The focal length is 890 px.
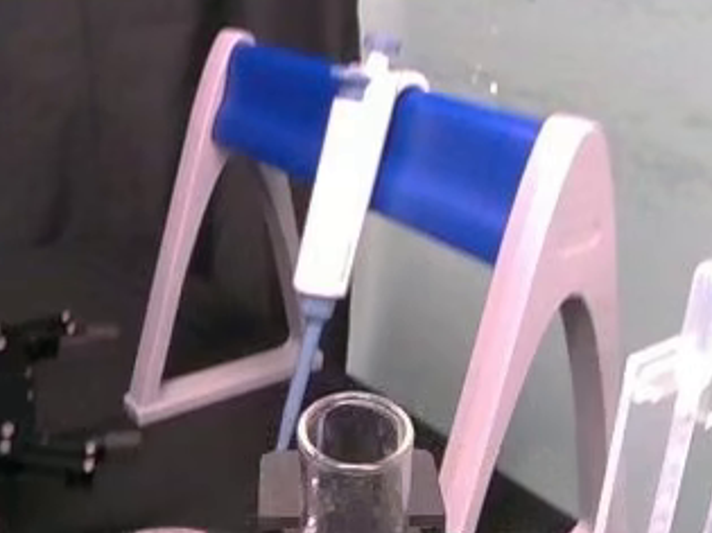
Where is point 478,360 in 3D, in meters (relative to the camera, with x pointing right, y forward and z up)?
(0.054, 0.412, -0.042)

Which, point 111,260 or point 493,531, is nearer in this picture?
point 493,531

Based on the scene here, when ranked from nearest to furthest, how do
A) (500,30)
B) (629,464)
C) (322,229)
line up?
(629,464) → (322,229) → (500,30)

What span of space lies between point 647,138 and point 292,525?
723 mm

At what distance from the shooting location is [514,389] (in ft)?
1.354

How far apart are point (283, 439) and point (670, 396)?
215mm

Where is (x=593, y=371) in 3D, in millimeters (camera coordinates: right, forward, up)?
(118, 462, -52)

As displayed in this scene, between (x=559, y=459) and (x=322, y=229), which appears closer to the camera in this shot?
(x=322, y=229)

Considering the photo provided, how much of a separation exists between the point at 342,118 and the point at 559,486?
0.666m

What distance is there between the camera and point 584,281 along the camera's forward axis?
41.9 cm

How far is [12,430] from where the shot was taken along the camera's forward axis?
44.1cm

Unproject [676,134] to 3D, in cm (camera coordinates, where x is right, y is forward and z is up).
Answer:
(27.3, 78.0, 11.4)

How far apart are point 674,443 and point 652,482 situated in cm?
2.1

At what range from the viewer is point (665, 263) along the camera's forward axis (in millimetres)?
817

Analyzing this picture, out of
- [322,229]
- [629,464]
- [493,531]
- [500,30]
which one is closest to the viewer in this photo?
[629,464]

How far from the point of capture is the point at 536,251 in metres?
0.391

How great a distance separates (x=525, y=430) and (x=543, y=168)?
669 millimetres

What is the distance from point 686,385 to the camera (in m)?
0.376

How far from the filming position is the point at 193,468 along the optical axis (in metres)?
0.597

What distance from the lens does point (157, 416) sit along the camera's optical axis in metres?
0.639

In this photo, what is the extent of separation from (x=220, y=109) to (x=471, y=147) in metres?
0.219

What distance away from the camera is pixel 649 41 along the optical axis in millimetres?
775
